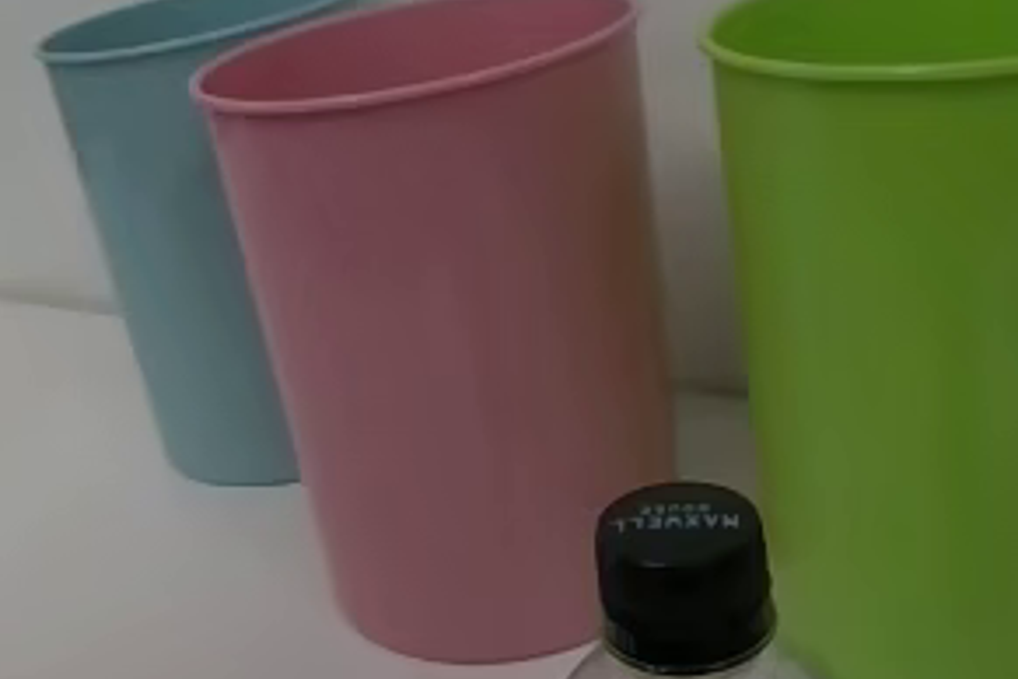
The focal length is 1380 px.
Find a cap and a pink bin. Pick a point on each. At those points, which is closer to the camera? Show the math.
Cap: pixel (666, 572), depth ~ 23.5 cm
Pink bin: pixel (456, 260), depth ~ 45.7 cm
Compare the depths: 23.5 < 45.7
Answer: cap
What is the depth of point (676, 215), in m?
0.667
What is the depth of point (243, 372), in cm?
65.9
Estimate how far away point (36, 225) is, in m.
0.968
